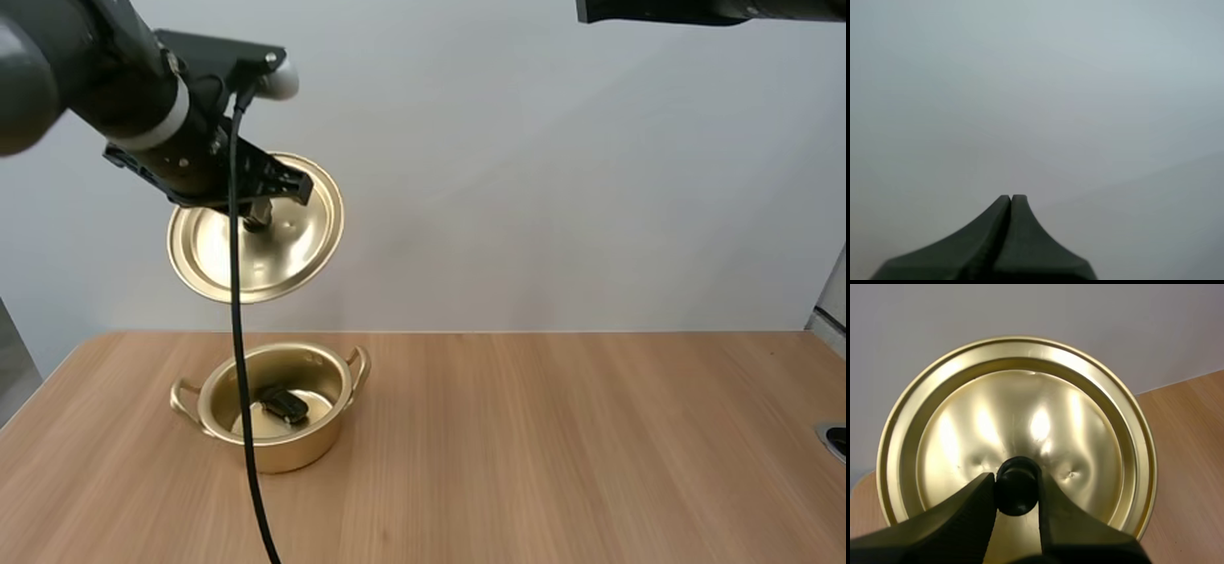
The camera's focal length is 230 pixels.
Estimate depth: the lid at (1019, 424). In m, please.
0.170 m
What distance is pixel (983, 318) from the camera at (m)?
0.223 m
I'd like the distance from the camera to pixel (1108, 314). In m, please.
0.261 m
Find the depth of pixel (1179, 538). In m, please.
0.332 m
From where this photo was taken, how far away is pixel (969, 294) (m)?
0.199 m
